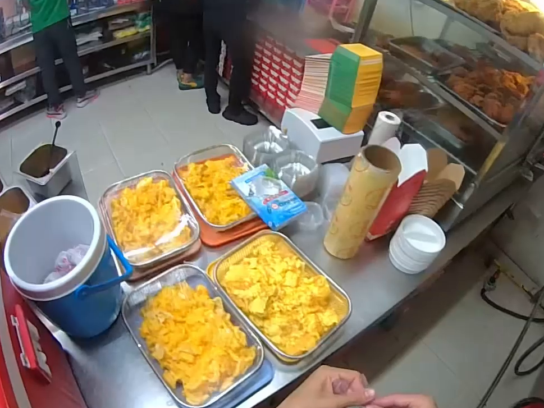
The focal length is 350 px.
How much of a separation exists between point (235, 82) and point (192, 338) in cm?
218.6

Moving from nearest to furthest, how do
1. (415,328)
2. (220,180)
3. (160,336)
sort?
(160,336) → (220,180) → (415,328)

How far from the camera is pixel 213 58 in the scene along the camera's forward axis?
2363mm

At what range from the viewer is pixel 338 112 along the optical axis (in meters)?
0.951

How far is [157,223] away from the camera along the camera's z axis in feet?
2.788

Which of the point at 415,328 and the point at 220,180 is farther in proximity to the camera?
the point at 415,328

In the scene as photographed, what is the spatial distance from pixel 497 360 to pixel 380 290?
1135mm

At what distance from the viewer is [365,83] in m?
0.904

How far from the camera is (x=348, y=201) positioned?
0.740 m

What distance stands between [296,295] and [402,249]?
32.0 centimetres

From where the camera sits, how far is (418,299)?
1562 mm

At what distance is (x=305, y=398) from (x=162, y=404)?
0.374 metres

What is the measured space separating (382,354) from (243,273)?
1081 millimetres

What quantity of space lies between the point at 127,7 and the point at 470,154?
8.910 ft

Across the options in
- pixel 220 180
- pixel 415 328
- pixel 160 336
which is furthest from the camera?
pixel 415 328

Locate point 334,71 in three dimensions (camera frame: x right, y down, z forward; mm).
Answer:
(162, -375, 912)

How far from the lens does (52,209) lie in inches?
23.82

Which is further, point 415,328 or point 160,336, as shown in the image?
point 415,328

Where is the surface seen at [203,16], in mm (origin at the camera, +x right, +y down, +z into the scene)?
(-531, -1316, 2164)

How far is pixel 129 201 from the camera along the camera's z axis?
0.877m

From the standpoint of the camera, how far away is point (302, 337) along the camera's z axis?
693 mm

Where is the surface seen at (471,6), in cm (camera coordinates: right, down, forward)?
(46.4, -51.2, 65.6)
